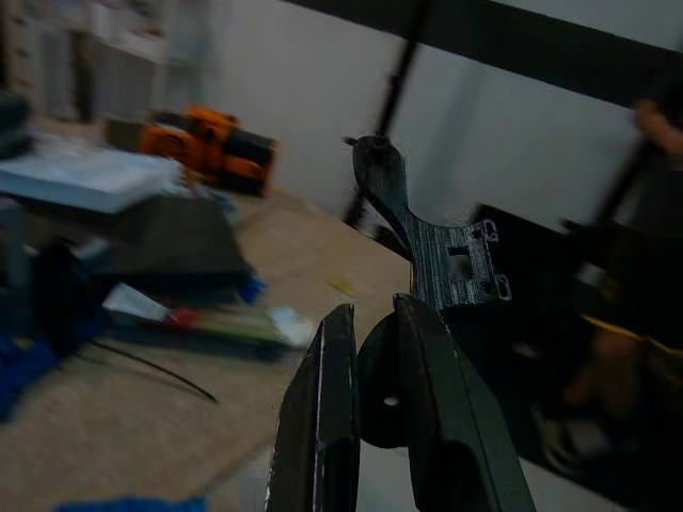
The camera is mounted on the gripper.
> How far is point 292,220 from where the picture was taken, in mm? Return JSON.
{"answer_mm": 679}
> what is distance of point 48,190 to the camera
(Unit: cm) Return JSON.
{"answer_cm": 37.9}
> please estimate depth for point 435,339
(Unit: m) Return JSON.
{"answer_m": 0.087}
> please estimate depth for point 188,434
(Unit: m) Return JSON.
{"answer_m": 0.287}
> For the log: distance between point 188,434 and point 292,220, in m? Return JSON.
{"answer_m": 0.427}
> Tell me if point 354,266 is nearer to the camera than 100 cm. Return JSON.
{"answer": true}
